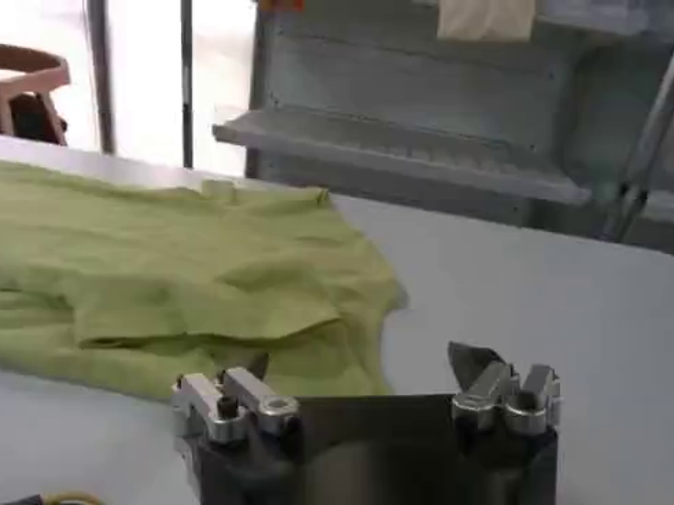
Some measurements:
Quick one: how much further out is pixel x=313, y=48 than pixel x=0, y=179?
by 0.873 m
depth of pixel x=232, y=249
The depth is 0.401 m.
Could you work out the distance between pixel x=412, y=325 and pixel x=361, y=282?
Roughly 0.063 m.
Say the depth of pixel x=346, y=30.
1.310 m, roughly.
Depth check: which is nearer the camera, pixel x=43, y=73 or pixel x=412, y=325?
Pixel x=412, y=325 is closest.
